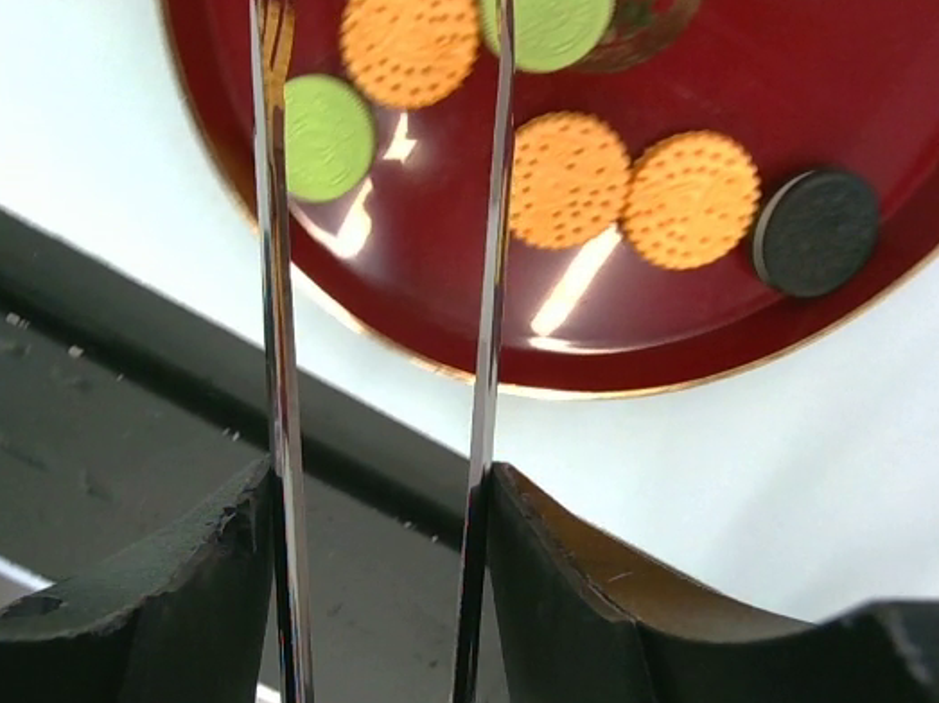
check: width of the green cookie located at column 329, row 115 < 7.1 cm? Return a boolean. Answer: True
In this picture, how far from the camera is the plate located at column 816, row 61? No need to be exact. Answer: Roughly 24 cm.
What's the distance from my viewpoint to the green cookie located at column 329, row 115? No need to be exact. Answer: Roughly 25 cm.
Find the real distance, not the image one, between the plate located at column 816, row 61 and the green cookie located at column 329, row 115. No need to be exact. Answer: Roughly 17 cm.
